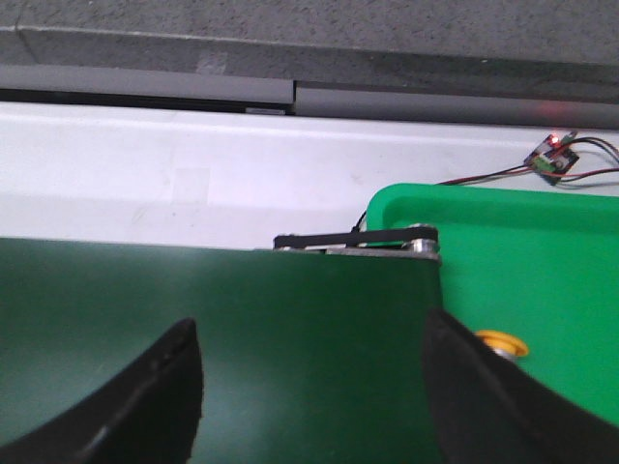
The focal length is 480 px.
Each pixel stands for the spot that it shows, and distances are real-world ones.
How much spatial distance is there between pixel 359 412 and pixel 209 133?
0.289 meters

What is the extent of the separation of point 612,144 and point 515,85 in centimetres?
13.6

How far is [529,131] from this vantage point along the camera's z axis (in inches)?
18.50

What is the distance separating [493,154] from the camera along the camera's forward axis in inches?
17.89

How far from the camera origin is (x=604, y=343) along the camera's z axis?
368 millimetres

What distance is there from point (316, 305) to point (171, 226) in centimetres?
16.1

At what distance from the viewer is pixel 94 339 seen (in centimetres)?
28.6

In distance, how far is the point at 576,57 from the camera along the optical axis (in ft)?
1.273

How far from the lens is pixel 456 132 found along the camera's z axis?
18.34 inches

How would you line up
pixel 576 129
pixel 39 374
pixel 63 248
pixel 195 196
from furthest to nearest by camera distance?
pixel 576 129 > pixel 195 196 > pixel 63 248 > pixel 39 374

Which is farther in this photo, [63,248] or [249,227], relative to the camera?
[249,227]

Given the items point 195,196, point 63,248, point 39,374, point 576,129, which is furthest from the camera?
point 576,129

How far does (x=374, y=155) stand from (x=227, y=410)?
26.8 centimetres

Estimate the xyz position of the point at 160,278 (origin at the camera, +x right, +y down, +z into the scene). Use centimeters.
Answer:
(-9.4, 3.7, 30.6)

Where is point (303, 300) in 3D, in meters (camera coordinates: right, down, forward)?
(-0.002, 0.051, 0.304)

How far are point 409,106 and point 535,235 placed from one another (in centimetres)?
16.5

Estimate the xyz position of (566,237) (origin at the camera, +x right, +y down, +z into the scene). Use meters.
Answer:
(0.221, 0.014, 0.409)

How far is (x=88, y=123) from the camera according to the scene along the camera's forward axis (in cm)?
45.0

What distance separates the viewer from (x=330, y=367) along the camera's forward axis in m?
0.285

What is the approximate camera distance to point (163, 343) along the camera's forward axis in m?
0.097

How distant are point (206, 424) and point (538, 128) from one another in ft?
1.336

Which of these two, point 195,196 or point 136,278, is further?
point 195,196

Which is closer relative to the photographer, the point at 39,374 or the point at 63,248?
the point at 39,374
